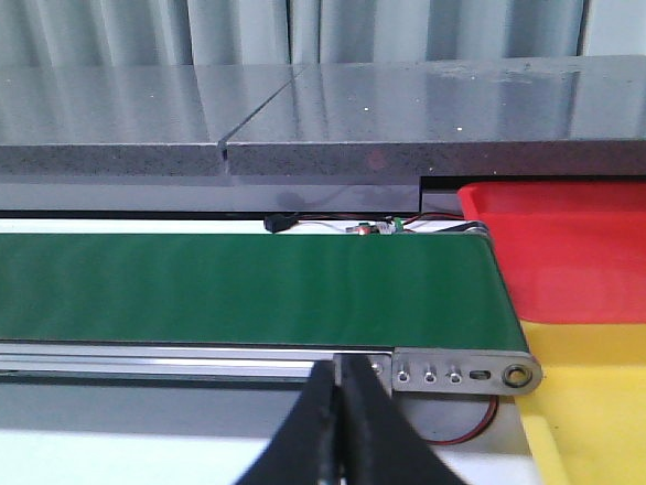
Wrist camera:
Query: is the yellow plastic tray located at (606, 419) left of the jaws
Return a boolean.
Result: false
Query: How far should I advance the hand so its fingertips are level with the yellow plastic tray? Reply in plain English.
Result: Close to 18.8 centimetres.
